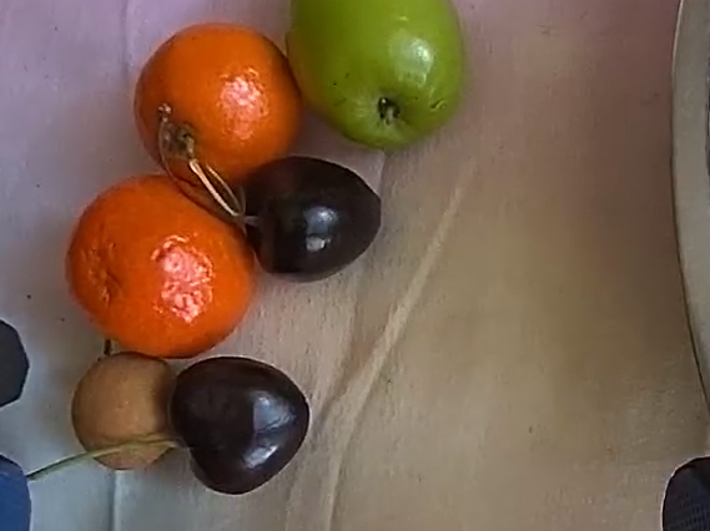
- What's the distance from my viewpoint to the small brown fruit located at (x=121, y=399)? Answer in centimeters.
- The estimated depth of the small brown fruit located at (x=121, y=399) from the camera is 15.6cm.
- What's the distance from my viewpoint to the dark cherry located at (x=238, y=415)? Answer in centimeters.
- The estimated depth of the dark cherry located at (x=238, y=415) from the camera is 14.7cm.
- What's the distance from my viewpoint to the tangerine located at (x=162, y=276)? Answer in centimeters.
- The estimated depth of the tangerine located at (x=162, y=276) from the camera is 14.6cm.
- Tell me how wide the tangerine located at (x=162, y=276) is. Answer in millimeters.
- The physical width of the tangerine located at (x=162, y=276) comes out to 39mm.
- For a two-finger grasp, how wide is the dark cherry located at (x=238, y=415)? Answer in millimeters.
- The dark cherry located at (x=238, y=415) has a width of 25mm.
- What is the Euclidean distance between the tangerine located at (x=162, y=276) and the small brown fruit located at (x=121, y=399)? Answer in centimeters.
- A straight line from the tangerine located at (x=162, y=276) to the small brown fruit located at (x=121, y=399) would be 3.1cm long.
